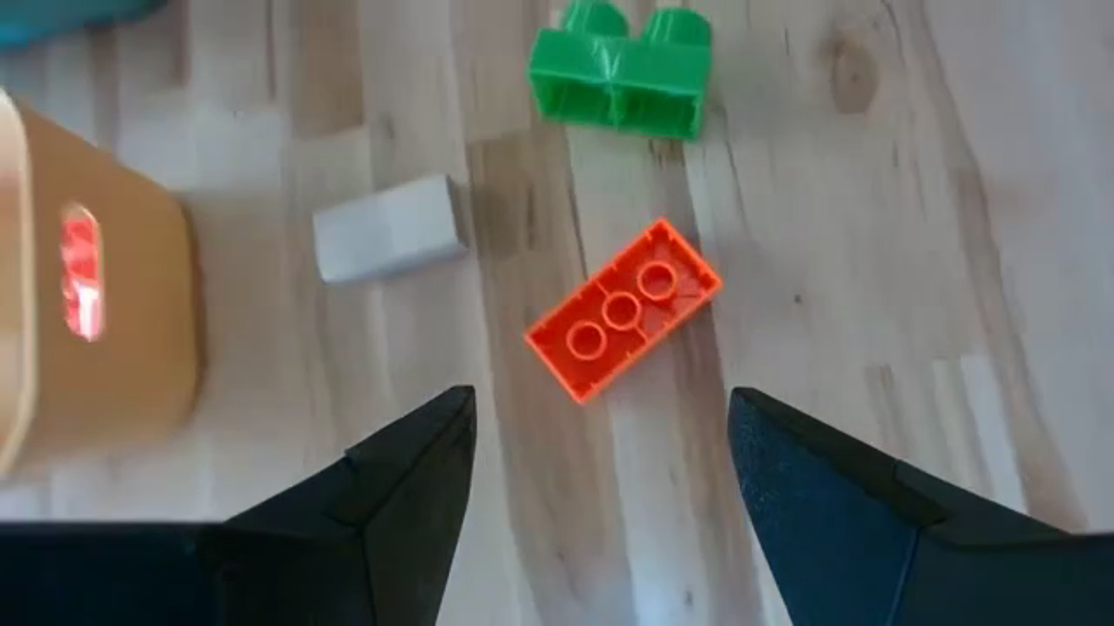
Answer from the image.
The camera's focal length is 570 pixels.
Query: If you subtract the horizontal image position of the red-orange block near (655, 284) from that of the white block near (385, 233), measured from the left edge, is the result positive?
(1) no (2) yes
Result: (1)
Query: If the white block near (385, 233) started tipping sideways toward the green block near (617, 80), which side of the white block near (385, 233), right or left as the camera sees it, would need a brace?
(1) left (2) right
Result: (2)
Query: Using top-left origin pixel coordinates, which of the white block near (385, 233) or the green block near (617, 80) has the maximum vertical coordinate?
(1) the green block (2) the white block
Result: (2)
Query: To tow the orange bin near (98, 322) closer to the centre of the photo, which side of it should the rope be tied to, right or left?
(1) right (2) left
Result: (1)
